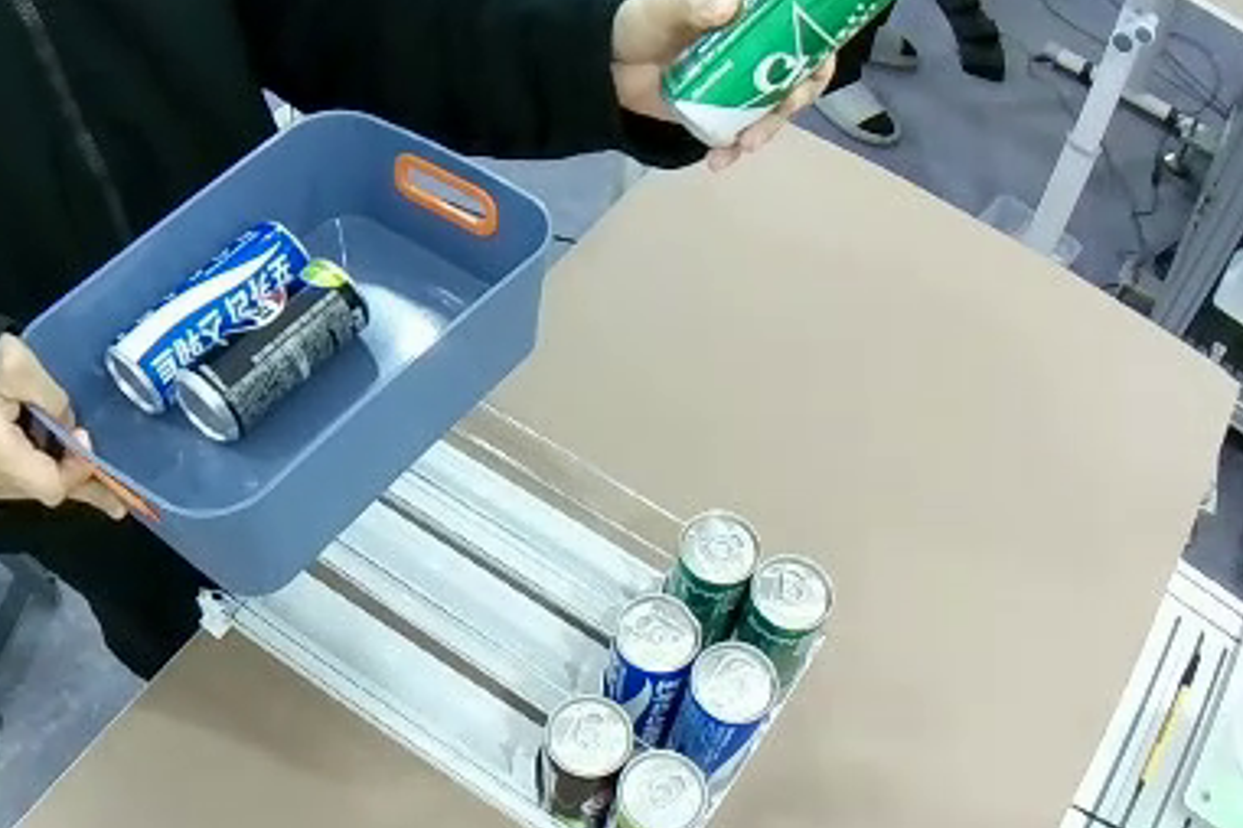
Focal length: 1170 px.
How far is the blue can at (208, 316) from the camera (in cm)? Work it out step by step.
Real size ≈ 13.5 cm
Endpoints: (123, 388), (298, 242)
Size in pixels = √((298 − 123)² + (388 − 242)²) = 228 px
Distance = focal length × real size ÷ size in pixels = 1170 × 13.5 ÷ 228 = 69.3 cm
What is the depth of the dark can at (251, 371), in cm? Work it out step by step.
Real size ≈ 11.9 cm
Endpoints: (194, 422), (351, 284)
Size in pixels = √((351 − 194)² + (422 − 284)²) = 209 px
Distance = focal length × real size ÷ size in pixels = 1170 × 11.9 ÷ 209 = 66.6 cm
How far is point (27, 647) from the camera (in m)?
1.84
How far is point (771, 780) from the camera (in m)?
0.78
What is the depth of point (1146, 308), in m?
2.10
